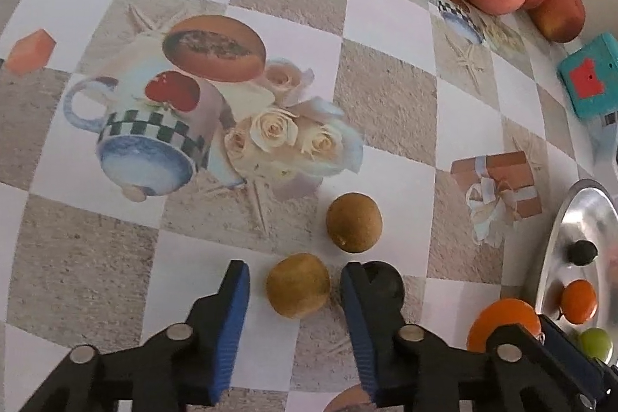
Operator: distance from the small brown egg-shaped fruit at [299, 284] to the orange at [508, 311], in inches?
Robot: 3.5 in
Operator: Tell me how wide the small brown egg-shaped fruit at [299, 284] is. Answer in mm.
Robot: 26 mm
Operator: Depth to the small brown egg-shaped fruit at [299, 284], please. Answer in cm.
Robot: 12.1 cm
